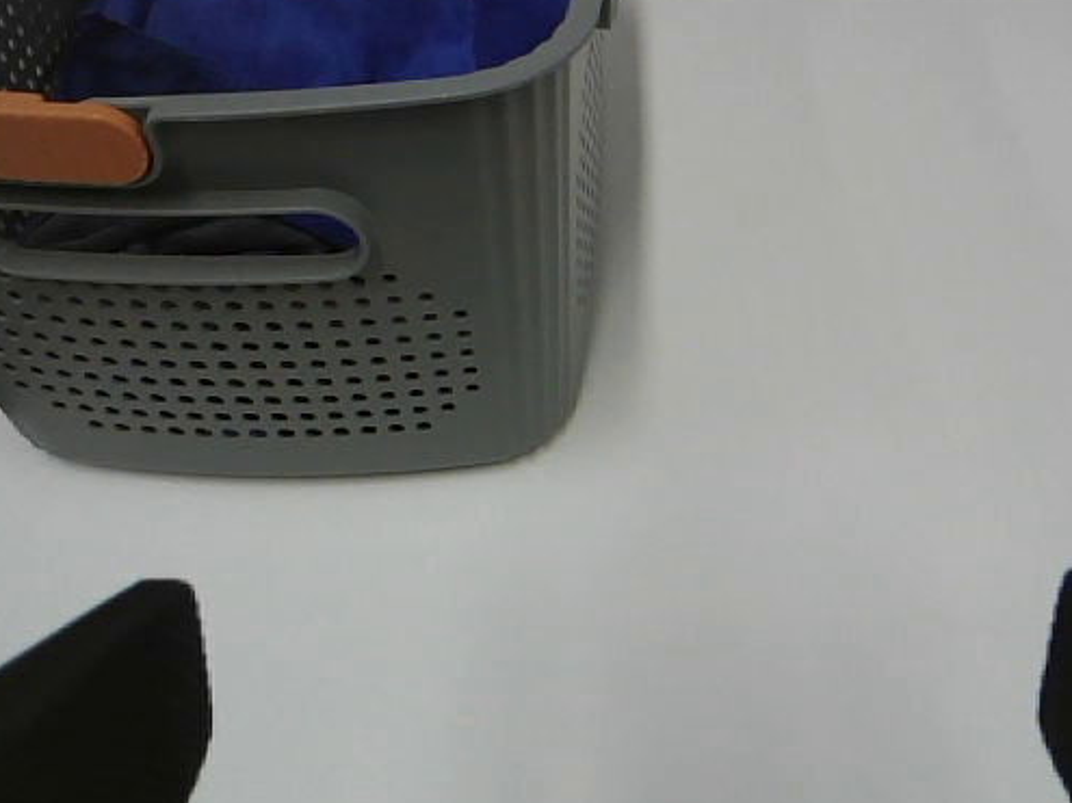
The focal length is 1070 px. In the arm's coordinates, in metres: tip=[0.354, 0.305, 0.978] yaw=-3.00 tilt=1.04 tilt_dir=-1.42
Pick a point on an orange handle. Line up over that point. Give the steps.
Orange handle: pixel (35, 135)
Spot straight below the gripper: below the picture
Offset right in the picture ≈ -0.153 m
Offset up in the picture ≈ 0.173 m
Picture right, in the arm's axes = (cos(yaw), sin(yaw)) = (cos(-3.00), sin(-3.00)) = (-0.990, -0.141)
Picture up, in the arm's axes = (-sin(yaw), cos(yaw)) = (0.141, -0.990)
Move = offset right × picture right + offset up × picture up = -0.153 × (-0.990, -0.141) + 0.173 × (0.141, -0.990) = (0.176, -0.150) m
Goal = tip + move = (0.354, 0.305) + (0.176, -0.150) = (0.530, 0.155) m
Distance to move = √(0.176² + (-0.150)²) = 0.231 m
Lined up already (within 0.02 m)? 0.231 ≥ 0.02, so no
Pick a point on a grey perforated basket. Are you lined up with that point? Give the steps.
Grey perforated basket: pixel (286, 353)
Spot straight below the gripper: below the picture
Offset right in the picture ≈ -0.111 m
Offset up in the picture ≈ 0.179 m
Picture right, in the arm's axes = (cos(yaw), sin(yaw)) = (cos(-3.00), sin(-3.00)) = (-0.990, -0.141)
Picture up, in the arm's axes = (-sin(yaw), cos(yaw)) = (0.141, -0.990)
Move = offset right × picture right + offset up × picture up = -0.111 × (-0.990, -0.141) + 0.179 × (0.141, -0.990) = (0.135, -0.162) m
Goal = tip + move = (0.354, 0.305) + (0.135, -0.162) = (0.489, 0.143) m
Distance to move = √(0.135² + (-0.162)²) = 0.211 m
Lined up (within 0.02 m)? 0.211 ≥ 0.02, so no
